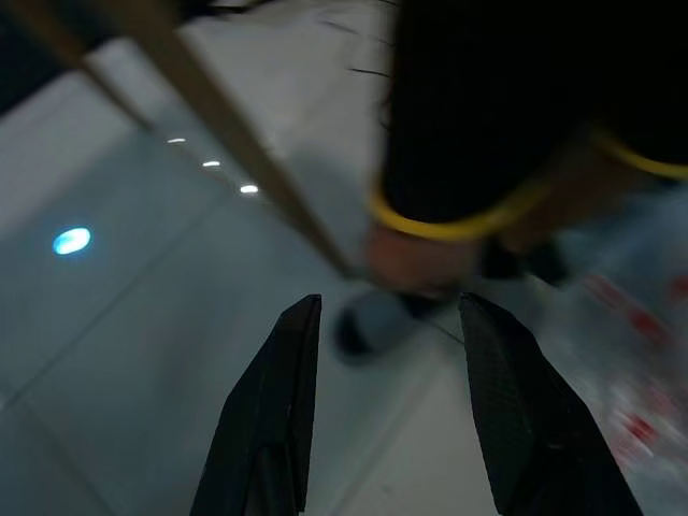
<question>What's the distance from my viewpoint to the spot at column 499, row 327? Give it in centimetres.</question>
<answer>Somewhere near 9.0 cm.</answer>
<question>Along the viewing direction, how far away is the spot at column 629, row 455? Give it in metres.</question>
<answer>I'd estimate 0.577 m.</answer>
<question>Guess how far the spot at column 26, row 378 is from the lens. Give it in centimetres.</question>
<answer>Maybe 80.3 cm.</answer>
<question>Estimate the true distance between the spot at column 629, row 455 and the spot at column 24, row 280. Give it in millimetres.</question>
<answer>It's about 1076 mm.</answer>
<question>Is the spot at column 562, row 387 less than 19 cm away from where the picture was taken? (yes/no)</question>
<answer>Yes.</answer>
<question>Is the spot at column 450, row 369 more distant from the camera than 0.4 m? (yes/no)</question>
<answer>Yes.</answer>
